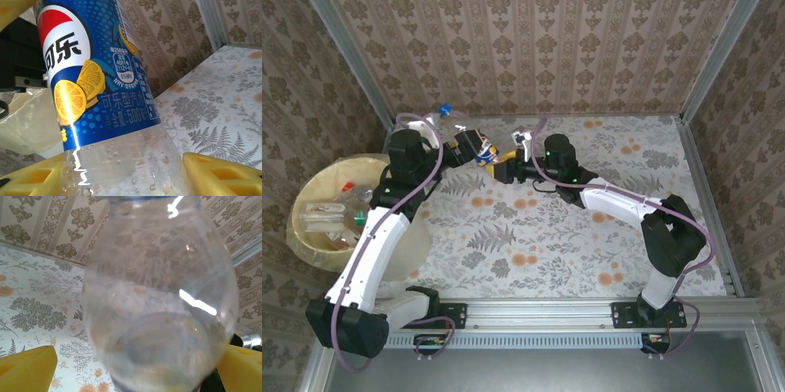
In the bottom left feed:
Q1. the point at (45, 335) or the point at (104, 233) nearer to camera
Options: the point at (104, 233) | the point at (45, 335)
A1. the point at (45, 335)

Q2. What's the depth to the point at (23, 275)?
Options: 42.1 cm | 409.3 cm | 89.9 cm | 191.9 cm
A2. 42.1 cm

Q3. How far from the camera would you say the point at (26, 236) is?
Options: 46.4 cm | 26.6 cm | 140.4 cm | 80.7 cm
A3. 46.4 cm

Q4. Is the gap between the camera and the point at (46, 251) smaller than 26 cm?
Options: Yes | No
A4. No

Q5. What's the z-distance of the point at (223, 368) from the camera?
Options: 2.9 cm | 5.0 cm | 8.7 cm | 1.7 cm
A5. 8.7 cm

